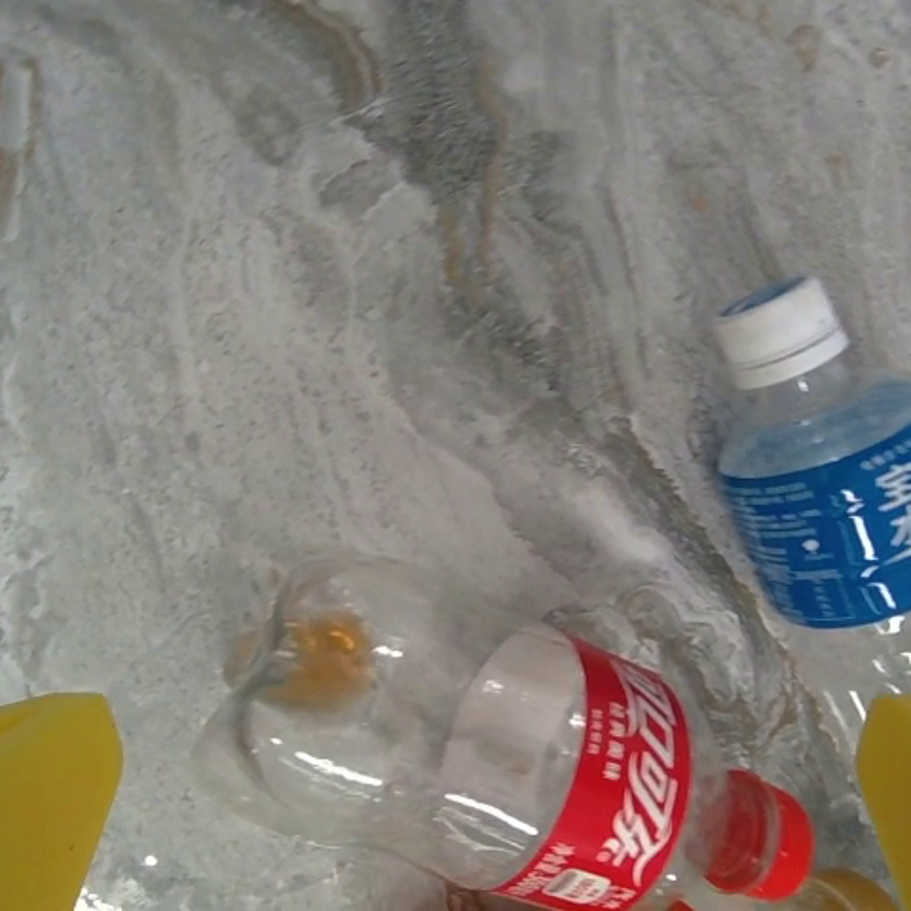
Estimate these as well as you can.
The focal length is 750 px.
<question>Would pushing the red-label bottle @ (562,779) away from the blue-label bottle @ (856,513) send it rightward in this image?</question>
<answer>no</answer>
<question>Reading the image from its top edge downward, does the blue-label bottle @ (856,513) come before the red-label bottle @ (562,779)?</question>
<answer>yes</answer>
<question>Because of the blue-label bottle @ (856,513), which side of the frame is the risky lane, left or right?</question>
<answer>right</answer>
